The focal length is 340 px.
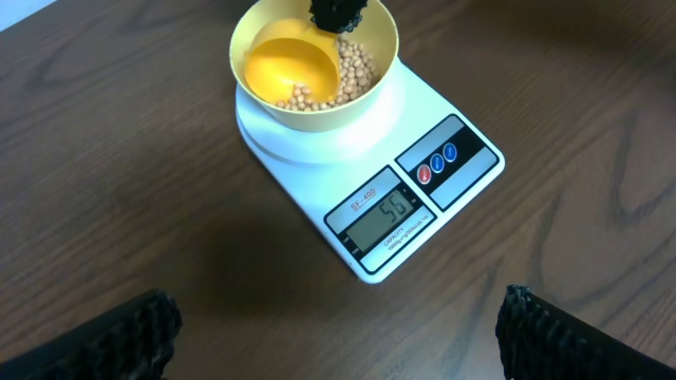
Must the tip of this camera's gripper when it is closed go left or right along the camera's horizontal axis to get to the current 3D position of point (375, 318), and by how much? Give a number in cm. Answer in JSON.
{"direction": "right", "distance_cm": 2.6}

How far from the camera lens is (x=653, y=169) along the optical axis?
28.1cm

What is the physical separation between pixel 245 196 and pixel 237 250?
1.79 inches

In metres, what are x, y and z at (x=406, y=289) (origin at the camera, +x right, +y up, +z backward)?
(0.048, -0.073, -0.253)

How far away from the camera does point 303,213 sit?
27.9 cm

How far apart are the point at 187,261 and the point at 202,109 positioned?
144 millimetres

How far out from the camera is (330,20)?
0.632 ft

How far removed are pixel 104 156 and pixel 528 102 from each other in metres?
0.389

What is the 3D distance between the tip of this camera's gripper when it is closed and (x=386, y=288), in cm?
16.6

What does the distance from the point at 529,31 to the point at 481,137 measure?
15.6 centimetres

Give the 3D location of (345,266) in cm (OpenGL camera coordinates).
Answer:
(0.4, -5.8, -26.1)

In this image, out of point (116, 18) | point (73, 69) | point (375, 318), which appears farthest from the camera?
point (116, 18)

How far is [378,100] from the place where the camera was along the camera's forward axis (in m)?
0.263

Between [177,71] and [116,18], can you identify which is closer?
[177,71]

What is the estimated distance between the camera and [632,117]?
30.1 cm

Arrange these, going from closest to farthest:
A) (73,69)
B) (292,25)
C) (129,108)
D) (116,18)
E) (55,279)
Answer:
(292,25), (55,279), (129,108), (73,69), (116,18)

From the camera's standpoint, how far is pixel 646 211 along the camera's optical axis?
267 millimetres

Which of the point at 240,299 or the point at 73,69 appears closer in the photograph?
the point at 240,299

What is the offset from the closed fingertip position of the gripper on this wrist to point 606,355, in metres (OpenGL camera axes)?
(0.049, 0.004, 0.034)

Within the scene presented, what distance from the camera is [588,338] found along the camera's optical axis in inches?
2.62

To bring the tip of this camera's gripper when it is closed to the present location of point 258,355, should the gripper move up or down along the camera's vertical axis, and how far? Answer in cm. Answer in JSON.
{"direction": "down", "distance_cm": 8.2}

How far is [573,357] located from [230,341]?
0.228 meters

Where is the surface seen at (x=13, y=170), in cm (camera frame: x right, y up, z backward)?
(-29.5, 1.8, -30.6)

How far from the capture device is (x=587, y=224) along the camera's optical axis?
10.46 inches

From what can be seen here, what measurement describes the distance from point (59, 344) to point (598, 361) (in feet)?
0.321

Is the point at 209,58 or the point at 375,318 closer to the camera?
the point at 375,318

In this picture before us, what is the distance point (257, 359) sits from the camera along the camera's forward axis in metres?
0.238
